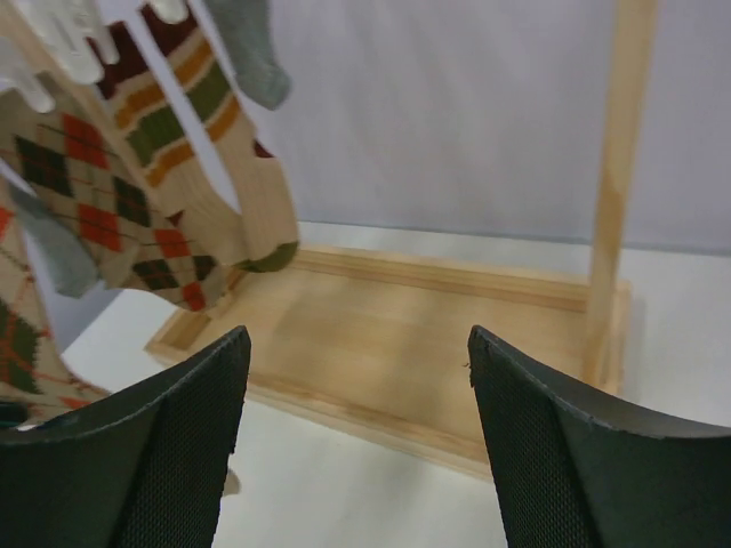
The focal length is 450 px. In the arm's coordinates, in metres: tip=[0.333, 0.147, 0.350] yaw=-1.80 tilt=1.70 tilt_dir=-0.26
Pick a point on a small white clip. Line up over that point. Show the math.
Small white clip: at (31, 90)
Where the gripper would land: below the picture
Offset right in the picture ≈ -0.219 m
Offset up in the picture ≈ 0.220 m
Picture right, in the arm's axes = (cos(yaw), sin(yaw)) = (cos(-1.80), sin(-1.80)) = (-0.227, -0.974)
Picture up, in the arm's axes = (-sin(yaw), cos(yaw)) = (0.974, -0.227)
Move = offset right · picture right + offset up · picture up = -0.219 · (-0.227, -0.974) + 0.220 · (0.974, -0.227) = (0.264, 0.163) m
New position = tip + move = (0.333, 0.147) + (0.264, 0.163) = (0.597, 0.310) m
Length of the move = √(0.264² + 0.163²) = 0.310 m
Already lined up (within 0.02 m)? 0.310 ≥ 0.02, so no
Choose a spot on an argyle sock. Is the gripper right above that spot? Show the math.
Argyle sock: at (57, 151)
Where the gripper would land: below the picture
Offset right in the picture ≈ -0.233 m
Offset up in the picture ≈ 0.218 m
Picture right, in the arm's axes = (cos(yaw), sin(yaw)) = (cos(-1.80), sin(-1.80)) = (-0.227, -0.974)
Picture up, in the arm's axes = (-sin(yaw), cos(yaw)) = (0.974, -0.227)
Move = offset right · picture right + offset up · picture up = -0.233 · (-0.227, -0.974) + 0.218 · (0.974, -0.227) = (0.265, 0.177) m
New position = tip + move = (0.333, 0.147) + (0.265, 0.177) = (0.598, 0.324) m
Length of the move = √(0.265² + 0.177²) = 0.319 m
Lined up (within 0.02 m)? 0.319 ≥ 0.02, so no
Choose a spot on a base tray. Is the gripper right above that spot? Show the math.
Base tray: at (359, 333)
Where the gripper would land: below the picture
Offset right in the picture ≈ -0.090 m
Offset up in the picture ≈ 0.291 m
Picture right, in the arm's axes = (cos(yaw), sin(yaw)) = (cos(-1.80), sin(-1.80)) = (-0.227, -0.974)
Picture up, in the arm's axes = (-sin(yaw), cos(yaw)) = (0.974, -0.227)
Move = offset right · picture right + offset up · picture up = -0.090 · (-0.227, -0.974) + 0.291 · (0.974, -0.227) = (0.304, 0.022) m
New position = tip + move = (0.333, 0.147) + (0.304, 0.022) = (0.637, 0.169) m
Length of the move = √(0.304² + 0.022²) = 0.305 m
Lined up (within 0.02 m)? 0.305 ≥ 0.02, so no
